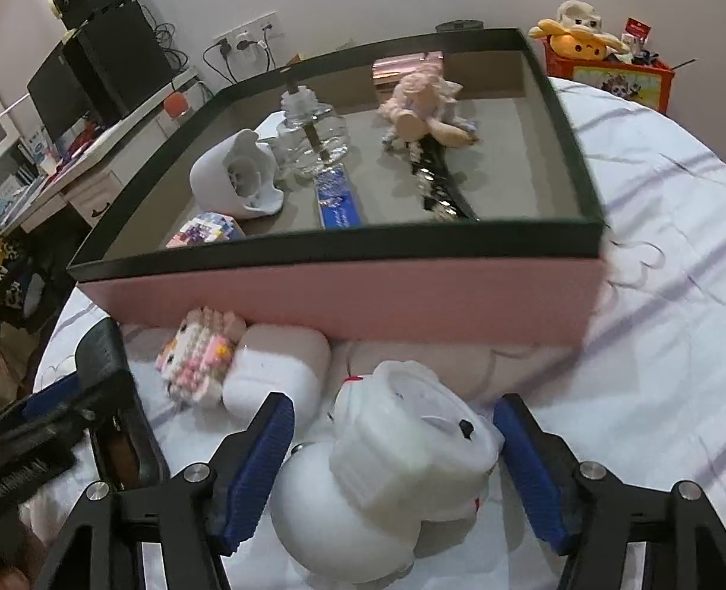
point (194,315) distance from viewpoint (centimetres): 15
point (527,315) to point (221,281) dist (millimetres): 113
